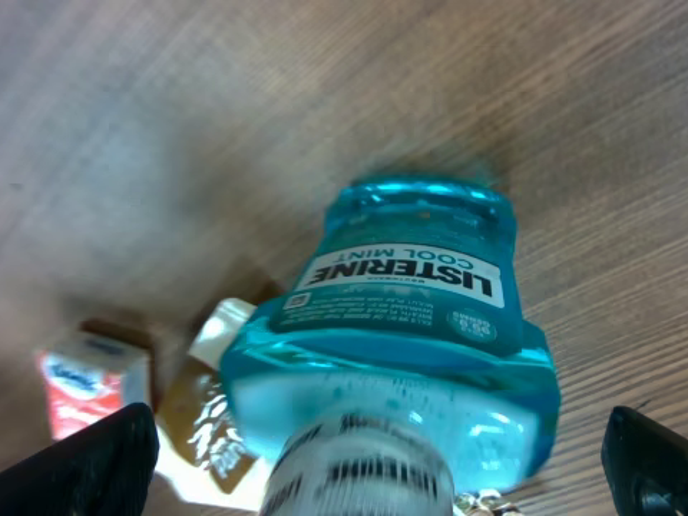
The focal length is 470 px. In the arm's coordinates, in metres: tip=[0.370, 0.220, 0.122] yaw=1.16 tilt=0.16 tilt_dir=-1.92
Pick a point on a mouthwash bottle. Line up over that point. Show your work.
Mouthwash bottle: at (389, 377)
Where the gripper would land: (381, 413)
Error right in the picture ≈ 0.001 m
Error up in the picture ≈ 0.004 m
Picture right, in the arm's axes = (cos(yaw), sin(yaw)) = (cos(1.16), sin(1.16)) = (0.399, 0.917)
Picture up, in the arm's axes = (-sin(yaw), cos(yaw)) = (-0.917, 0.399)
Move = error right * picture right + error up * picture up = 0.001 * (0.399, 0.917) + 0.004 * (-0.917, 0.399) = (-0.003, 0.003) m
Target = tip + move = (0.370, 0.220) + (-0.003, 0.003) = (0.367, 0.223) m
Length of the move = sqrt((-0.003)^2 + 0.003^2) = 0.004 m
Already lined up (within 0.02 m)? 0.004 < 0.02, so yes
